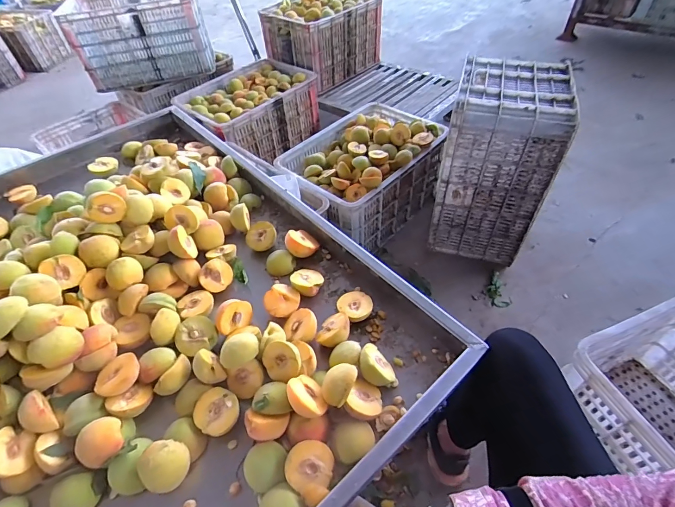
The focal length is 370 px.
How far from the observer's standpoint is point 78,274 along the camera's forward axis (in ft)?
2.051

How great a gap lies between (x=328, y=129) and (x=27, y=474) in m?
1.174

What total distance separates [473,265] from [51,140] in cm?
159.9

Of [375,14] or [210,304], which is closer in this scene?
[210,304]

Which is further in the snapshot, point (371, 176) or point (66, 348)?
point (371, 176)

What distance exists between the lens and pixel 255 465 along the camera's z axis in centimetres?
47.8

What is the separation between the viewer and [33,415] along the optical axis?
48.3 centimetres

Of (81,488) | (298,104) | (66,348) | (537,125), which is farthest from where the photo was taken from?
(298,104)

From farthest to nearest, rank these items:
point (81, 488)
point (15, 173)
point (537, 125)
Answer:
point (15, 173)
point (537, 125)
point (81, 488)

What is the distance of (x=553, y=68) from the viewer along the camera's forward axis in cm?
100.7

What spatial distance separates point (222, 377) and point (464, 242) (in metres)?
0.879

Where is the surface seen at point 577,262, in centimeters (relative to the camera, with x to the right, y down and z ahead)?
(77.6, 2.8, 118.8)

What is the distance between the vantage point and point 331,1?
173.5 cm

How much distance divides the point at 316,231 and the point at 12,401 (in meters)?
0.537

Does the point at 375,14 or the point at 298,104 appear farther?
the point at 375,14

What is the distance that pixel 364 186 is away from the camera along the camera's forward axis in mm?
1076

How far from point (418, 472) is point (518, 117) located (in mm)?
824

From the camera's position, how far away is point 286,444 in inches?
19.68

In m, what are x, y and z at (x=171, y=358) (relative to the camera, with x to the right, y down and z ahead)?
(-0.260, 0.164, 0.575)

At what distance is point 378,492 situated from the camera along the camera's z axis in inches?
31.28

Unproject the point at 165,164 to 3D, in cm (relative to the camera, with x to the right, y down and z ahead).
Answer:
(-38.6, -20.0, 82.4)

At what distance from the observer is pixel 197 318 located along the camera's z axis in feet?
2.015

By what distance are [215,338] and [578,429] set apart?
541mm
